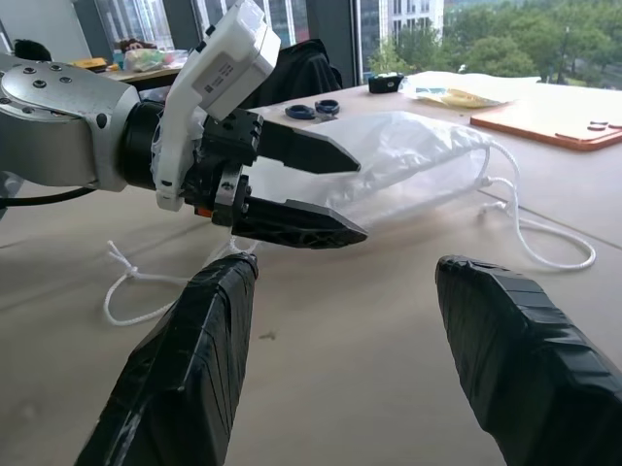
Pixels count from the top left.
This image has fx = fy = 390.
- Checking: how far is pixel (466, 159) from pixel (140, 136)?
[1] 21.3 cm
[2] 12.8 cm
- [1] 21.3 cm
- Is pixel (359, 178) or is pixel (161, 189) the farther one from the camera?
[1] pixel (161, 189)
[2] pixel (359, 178)
- [2] pixel (359, 178)
- Find out if pixel (366, 219) is farther than 60 cm from the camera
[1] Yes
[2] No
- [2] No
- Between pixel (366, 219) and pixel (359, 178), how far is it?
[1] 4.5 cm
[2] 3.2 cm
- [2] 3.2 cm
